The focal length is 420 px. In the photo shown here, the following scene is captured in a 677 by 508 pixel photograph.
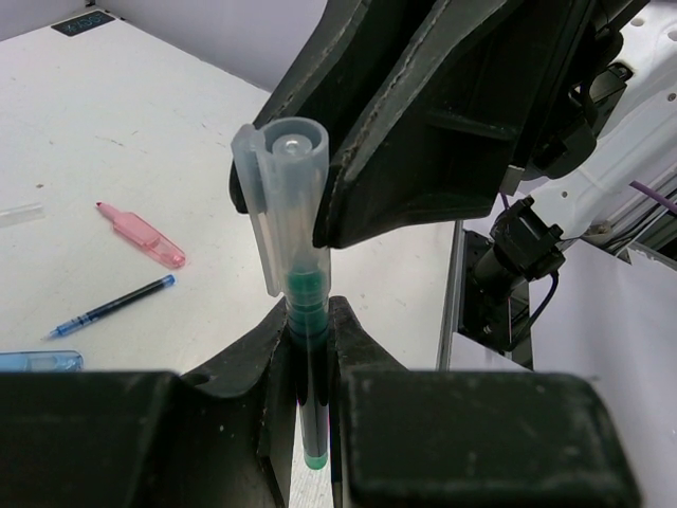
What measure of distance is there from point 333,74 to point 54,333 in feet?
1.23

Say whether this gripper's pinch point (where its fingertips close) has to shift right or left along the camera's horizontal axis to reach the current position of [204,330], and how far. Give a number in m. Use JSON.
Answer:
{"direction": "left", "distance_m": 0.118}

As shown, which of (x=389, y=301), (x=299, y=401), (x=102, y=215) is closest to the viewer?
(x=299, y=401)

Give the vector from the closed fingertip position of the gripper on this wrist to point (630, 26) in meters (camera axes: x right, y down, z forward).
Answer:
(0.184, -0.154, 0.096)

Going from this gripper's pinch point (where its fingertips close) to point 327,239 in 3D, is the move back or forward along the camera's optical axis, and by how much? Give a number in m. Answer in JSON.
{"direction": "back", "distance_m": 0.072}

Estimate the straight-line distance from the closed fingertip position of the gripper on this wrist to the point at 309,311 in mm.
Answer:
51

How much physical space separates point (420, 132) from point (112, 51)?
722 millimetres

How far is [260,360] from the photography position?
88 millimetres

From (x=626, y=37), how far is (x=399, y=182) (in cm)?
25.1

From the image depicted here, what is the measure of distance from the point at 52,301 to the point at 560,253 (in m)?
0.53

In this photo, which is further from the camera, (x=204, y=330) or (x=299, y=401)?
(x=204, y=330)

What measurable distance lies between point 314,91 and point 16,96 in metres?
0.60

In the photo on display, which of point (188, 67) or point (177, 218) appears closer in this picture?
point (177, 218)

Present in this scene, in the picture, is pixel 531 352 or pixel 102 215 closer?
pixel 102 215

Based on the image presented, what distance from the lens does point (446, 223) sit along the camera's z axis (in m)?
0.66

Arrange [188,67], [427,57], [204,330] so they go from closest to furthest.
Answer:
1. [427,57]
2. [204,330]
3. [188,67]

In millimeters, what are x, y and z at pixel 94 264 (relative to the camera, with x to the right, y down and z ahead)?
(-234, 6, 409)

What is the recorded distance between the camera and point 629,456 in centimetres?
48.9

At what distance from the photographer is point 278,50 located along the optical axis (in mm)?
722

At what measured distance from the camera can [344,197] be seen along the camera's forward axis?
71 mm

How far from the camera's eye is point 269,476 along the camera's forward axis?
0.08 metres

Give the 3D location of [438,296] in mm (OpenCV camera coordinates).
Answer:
(142, 51, 547)

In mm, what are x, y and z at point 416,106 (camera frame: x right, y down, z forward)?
(16, -29, 78)

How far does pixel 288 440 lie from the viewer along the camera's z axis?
109 mm

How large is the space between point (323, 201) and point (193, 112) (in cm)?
61.1

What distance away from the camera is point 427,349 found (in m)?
0.48

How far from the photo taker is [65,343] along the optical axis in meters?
0.35
